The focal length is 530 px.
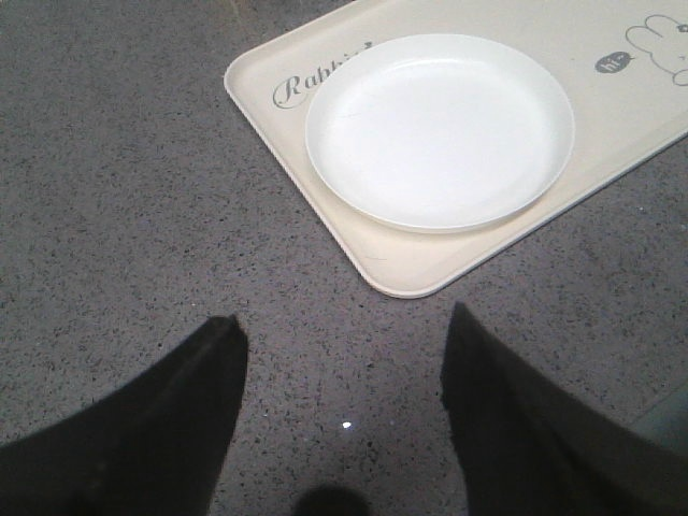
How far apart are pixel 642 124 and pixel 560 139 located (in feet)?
0.202

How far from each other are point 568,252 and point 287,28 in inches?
12.30

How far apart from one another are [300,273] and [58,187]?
0.679 feet

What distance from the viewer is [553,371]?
28.6 centimetres

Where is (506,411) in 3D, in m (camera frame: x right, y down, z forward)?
(0.027, 0.029, 0.088)

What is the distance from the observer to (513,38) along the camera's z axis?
43.1 centimetres

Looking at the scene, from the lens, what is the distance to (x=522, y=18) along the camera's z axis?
0.443 meters

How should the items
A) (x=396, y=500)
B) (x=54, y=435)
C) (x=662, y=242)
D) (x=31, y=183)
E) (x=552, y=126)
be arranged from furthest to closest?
(x=31, y=183) > (x=552, y=126) > (x=662, y=242) > (x=396, y=500) > (x=54, y=435)

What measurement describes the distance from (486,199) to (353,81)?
0.143 m

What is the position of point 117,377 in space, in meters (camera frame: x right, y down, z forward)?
(-0.134, 0.085, 0.312)

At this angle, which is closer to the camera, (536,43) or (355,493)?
(355,493)

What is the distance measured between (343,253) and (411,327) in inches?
2.63

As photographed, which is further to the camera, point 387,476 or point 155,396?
point 387,476

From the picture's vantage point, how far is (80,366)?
1.047 ft

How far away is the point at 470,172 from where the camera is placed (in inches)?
14.23

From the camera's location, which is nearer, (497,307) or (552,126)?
(497,307)

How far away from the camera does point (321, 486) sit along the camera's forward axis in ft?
0.881

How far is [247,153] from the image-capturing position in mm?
399

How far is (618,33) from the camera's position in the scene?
41.9 cm

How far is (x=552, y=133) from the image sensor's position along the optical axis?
0.366 meters

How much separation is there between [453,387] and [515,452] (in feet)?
0.104

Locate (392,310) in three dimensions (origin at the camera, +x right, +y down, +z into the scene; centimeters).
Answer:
(2.9, 4.6, 31.6)

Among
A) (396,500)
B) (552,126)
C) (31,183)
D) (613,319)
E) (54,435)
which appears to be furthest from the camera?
(31,183)
